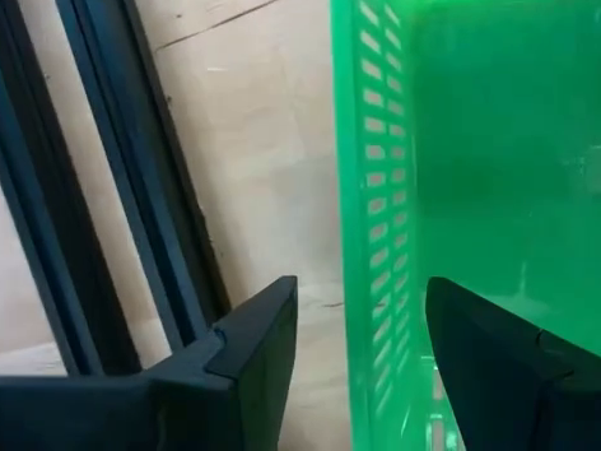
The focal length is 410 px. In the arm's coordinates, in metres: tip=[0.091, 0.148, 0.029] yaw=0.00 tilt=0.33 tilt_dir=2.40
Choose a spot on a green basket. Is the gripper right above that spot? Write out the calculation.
Green basket: at (537, 106)
Going straight down, the gripper lands at: (392, 258)
Offset right in the picture ≈ 0.048 m
Offset up in the picture ≈ 0.055 m
Picture right, in the arm's axes = (cos(yaw), sin(yaw)) = (cos(0.00), sin(0.00)) = (1.000, 0.000)
Picture up, in the arm's axes = (-sin(yaw), cos(yaw)) = (0.000, 1.000)
Move = offset right × picture right + offset up × picture up = 0.048 × (1.000, 0.000) + 0.055 × (0.000, 1.000) = (0.048, 0.055) m
Goal = tip + move = (0.091, 0.148) + (0.048, 0.055) = (0.139, 0.203) m
Length of the move = √(0.048² + 0.055²) = 0.073 m
Lined up (within 0.02 m)? 0.073 ≥ 0.02, so no
